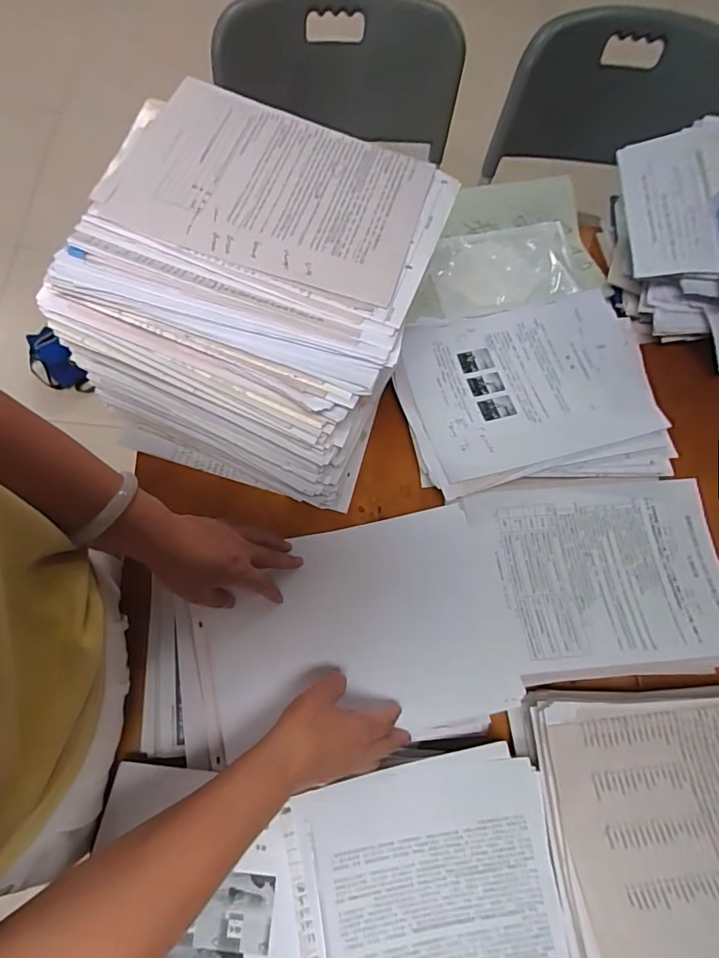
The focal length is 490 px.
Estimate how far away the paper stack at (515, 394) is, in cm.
63.0
